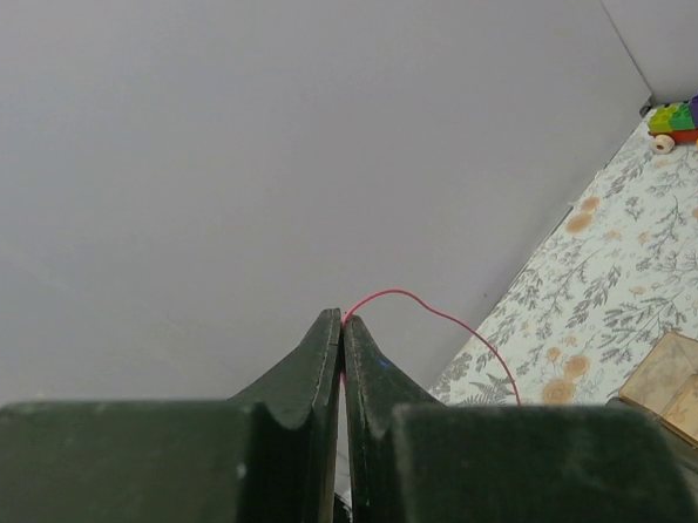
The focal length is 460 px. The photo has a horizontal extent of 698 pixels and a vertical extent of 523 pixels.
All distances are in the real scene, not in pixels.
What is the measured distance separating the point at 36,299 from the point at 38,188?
12.0cm

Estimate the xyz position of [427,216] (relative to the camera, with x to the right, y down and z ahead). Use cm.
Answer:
(11.3, -6.4, 66.1)

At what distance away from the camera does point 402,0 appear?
1.956 ft

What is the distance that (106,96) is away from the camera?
1.611 ft

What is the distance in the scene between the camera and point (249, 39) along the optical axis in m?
0.534

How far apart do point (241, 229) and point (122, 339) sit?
18.9 cm

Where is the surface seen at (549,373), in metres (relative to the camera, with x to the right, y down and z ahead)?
(0.249, 0.139, 0.567)

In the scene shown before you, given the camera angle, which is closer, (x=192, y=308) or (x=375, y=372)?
(x=375, y=372)

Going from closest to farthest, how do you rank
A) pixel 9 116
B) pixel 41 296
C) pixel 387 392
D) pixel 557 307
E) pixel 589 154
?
pixel 387 392 < pixel 9 116 < pixel 41 296 < pixel 557 307 < pixel 589 154

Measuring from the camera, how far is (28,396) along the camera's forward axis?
0.502 meters

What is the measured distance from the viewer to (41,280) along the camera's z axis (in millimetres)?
494

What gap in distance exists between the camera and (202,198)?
0.543m

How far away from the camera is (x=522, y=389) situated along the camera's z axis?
1.902 ft

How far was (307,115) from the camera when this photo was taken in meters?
0.574

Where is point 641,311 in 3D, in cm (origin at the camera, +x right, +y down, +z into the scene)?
(34.3, 5.9, 53.6)

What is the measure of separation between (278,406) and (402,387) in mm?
24

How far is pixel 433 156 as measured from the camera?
649 millimetres

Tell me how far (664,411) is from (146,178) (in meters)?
0.593

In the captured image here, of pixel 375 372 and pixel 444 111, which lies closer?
pixel 375 372

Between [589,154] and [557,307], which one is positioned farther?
[589,154]

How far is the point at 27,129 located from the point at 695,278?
742 millimetres

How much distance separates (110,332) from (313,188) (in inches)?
11.70

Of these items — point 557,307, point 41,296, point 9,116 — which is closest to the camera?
point 9,116
